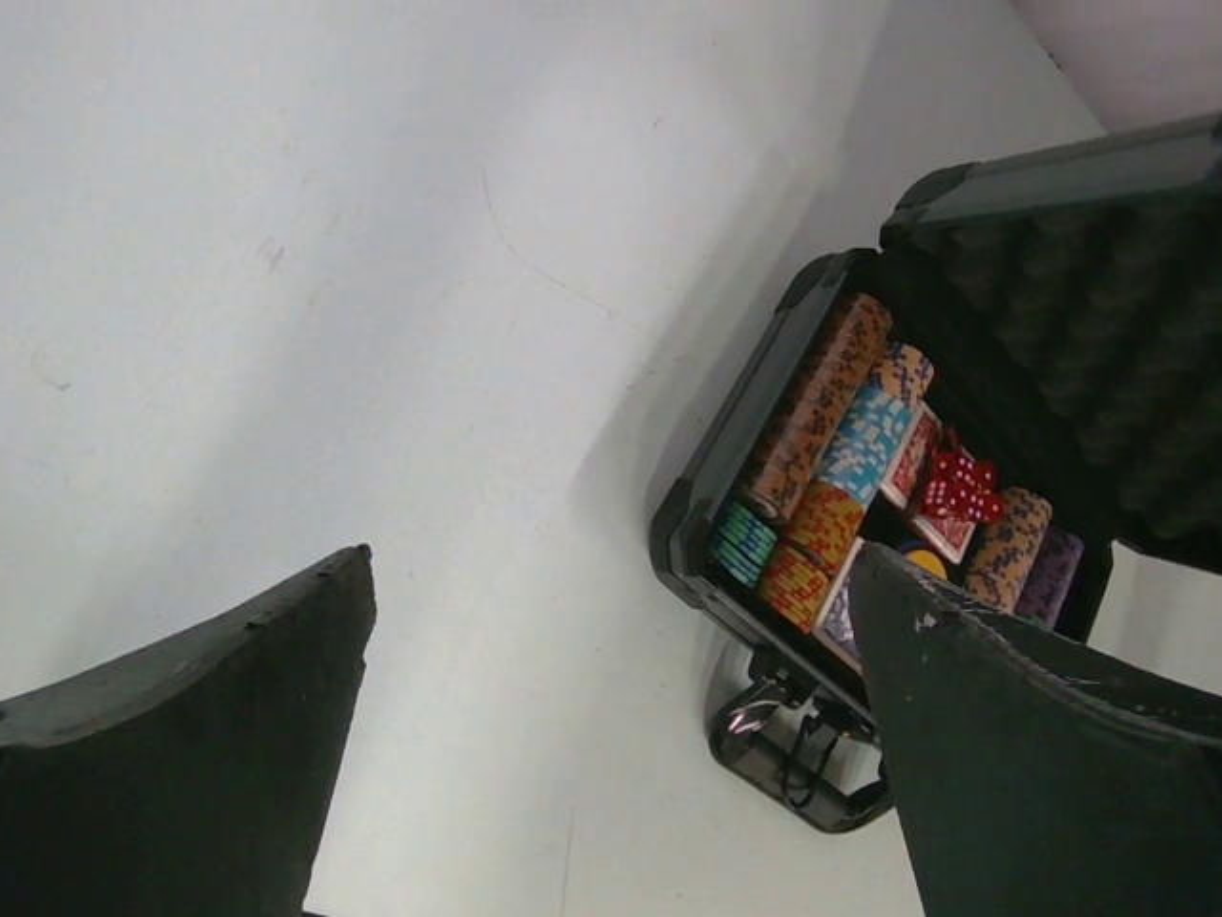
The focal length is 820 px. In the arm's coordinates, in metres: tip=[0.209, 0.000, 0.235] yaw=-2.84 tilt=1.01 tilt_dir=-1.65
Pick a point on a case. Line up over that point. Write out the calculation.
Case: pixel (1148, 285)
Spot straight below the gripper: (340, 520)
Offset right in the image ≈ 0.367 m
Offset up in the image ≈ 0.115 m
Image right, in the arm's axes = (cos(yaw), sin(yaw)) = (cos(-2.84), sin(-2.84)) = (-0.955, -0.297)
Image up, in the arm's axes = (-sin(yaw), cos(yaw)) = (0.297, -0.955)
Move = offset right * image right + offset up * image up = 0.367 * (-0.955, -0.297) + 0.115 * (0.297, -0.955) = (-0.316, -0.219) m
Target = tip + move = (0.209, 0.000) + (-0.316, -0.219) = (-0.107, -0.219) m
Length of the move = sqrt((-0.316)^2 + (-0.219)^2) = 0.384 m
Lined up before moving (within 0.02 m)? 0.384 >= 0.02, so no
